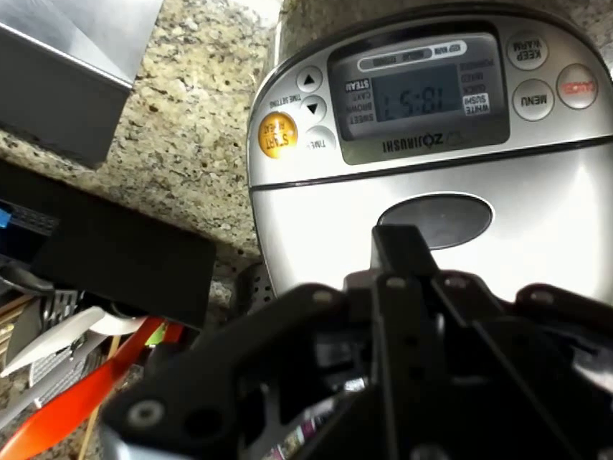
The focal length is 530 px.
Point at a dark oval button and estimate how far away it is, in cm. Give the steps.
Position in the image: (452, 217)
Endpoints: (378, 222), (490, 222)
Apparent span = 490 - 378 = 112 px
Physical span ≈ 5.9 cm
Distance = focal length * physical span / apparent span = 530 * 5.9 / 112 = 27.9 cm
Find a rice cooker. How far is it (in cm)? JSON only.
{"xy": [435, 116], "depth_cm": 26.5}
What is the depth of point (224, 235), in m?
0.572
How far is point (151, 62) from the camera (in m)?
0.449
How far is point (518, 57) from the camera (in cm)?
25.9
